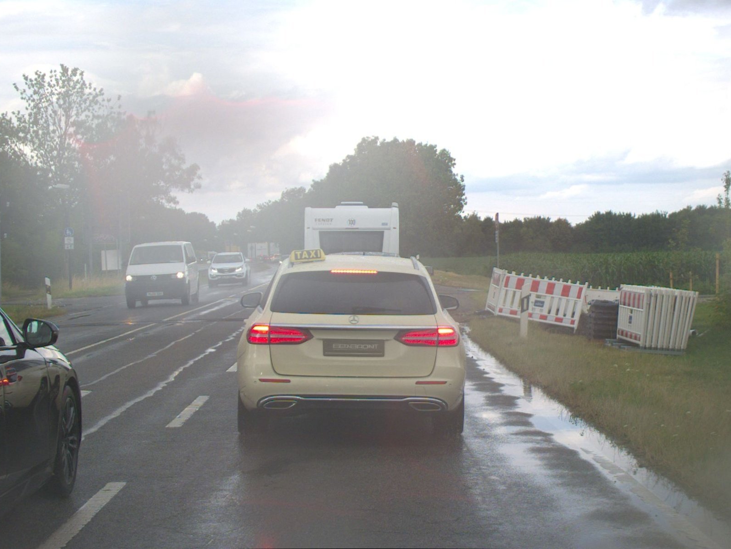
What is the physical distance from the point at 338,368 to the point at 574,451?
6.41 ft

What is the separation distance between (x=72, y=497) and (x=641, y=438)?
4.64m

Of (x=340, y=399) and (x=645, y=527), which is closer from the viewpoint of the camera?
(x=645, y=527)

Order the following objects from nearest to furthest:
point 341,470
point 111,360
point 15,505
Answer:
point 15,505 < point 341,470 < point 111,360

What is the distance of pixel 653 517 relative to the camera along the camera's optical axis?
9.13 meters

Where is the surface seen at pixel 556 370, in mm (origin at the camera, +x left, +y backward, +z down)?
(-2234, -18362, 1112)

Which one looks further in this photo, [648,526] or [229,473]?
[229,473]

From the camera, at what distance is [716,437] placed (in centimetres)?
1141

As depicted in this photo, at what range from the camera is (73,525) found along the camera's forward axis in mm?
8522

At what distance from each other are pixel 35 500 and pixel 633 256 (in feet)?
201

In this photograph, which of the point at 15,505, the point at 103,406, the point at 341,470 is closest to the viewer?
the point at 15,505

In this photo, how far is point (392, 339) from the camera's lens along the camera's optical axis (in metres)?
11.8

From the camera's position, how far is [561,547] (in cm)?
808

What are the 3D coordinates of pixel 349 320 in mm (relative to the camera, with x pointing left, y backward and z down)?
(121, -11759, 342)

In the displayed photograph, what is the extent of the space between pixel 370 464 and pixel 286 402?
2.56ft

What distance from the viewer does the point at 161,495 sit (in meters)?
9.71

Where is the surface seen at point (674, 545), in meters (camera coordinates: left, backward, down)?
(-1.60, -8.16, 1.40)

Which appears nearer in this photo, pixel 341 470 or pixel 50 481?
pixel 50 481

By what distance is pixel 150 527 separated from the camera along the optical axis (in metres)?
8.62

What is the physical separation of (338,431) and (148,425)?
2494 mm

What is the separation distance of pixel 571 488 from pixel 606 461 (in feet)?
5.24

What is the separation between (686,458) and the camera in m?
10.8

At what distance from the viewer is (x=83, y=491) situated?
392 inches
